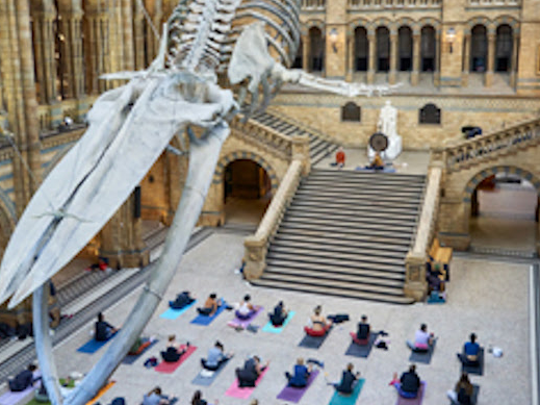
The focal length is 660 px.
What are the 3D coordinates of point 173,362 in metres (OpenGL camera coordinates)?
(-2.17, -3.59, -14.84)

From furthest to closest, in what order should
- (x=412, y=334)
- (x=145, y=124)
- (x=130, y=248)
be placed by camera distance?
(x=130, y=248)
(x=412, y=334)
(x=145, y=124)

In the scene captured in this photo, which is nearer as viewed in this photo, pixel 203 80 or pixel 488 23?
pixel 203 80

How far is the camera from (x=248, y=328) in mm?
16490

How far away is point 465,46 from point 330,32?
18.7 feet

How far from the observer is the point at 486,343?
1554 cm

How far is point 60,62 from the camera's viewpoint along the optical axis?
1068 inches

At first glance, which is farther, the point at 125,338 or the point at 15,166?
the point at 15,166

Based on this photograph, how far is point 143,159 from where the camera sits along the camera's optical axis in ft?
22.3

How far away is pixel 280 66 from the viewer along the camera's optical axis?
38.1 feet

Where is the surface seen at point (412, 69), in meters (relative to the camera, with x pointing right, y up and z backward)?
(6.08, 5.68, -27.70)

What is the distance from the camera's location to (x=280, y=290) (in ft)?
62.7

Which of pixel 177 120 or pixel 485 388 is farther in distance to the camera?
pixel 485 388

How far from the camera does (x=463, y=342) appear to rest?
15.7m

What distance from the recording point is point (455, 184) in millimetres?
22690

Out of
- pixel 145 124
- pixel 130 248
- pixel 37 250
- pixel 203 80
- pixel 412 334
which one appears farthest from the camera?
pixel 130 248

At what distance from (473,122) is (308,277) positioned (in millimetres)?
11428

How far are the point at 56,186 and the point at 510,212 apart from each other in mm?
24345

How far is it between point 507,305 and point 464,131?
10.6 metres

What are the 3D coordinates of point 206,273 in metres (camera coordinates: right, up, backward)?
(-1.96, -2.19, -20.43)

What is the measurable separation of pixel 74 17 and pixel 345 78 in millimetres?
13152

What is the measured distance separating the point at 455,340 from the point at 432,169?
7.82 meters

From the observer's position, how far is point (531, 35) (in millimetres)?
25390
